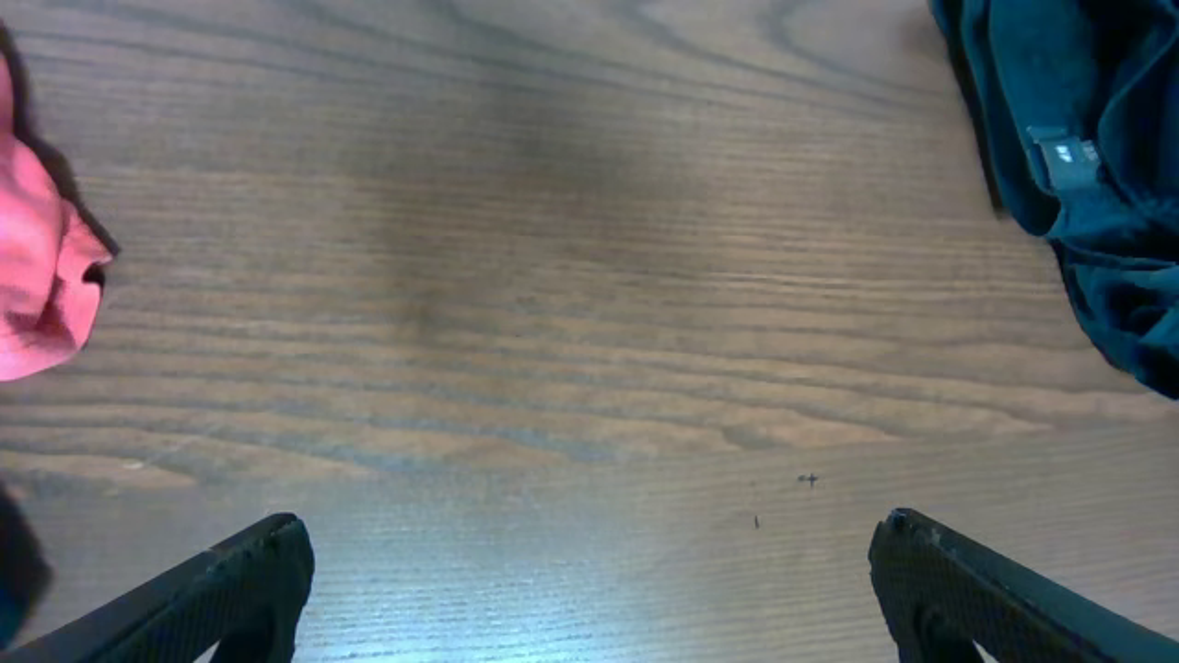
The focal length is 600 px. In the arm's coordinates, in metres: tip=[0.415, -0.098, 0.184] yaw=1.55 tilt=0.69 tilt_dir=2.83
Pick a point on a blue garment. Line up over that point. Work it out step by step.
Blue garment: pixel (1065, 63)
Spot straight below the gripper: (495, 481)
Offset right in the image ~ 0.310 m
Offset up in the image ~ 0.237 m
Image right, in the arm's axes = (cos(yaw), sin(yaw)) = (cos(1.55), sin(1.55)) = (0.021, 1.000)
Image up, in the arm's axes = (-sin(yaw), cos(yaw)) = (-1.000, 0.021)
Move = offset right * image right + offset up * image up = 0.310 * (0.021, 1.000) + 0.237 * (-1.000, 0.021) = (-0.230, 0.315) m
New position = tip + move = (0.415, -0.098) + (-0.230, 0.315) = (0.185, 0.217) m
Length of the move = sqrt((-0.230)**2 + 0.315**2) = 0.390 m
Already lined up (within 0.02 m)? 0.390 >= 0.02, so no
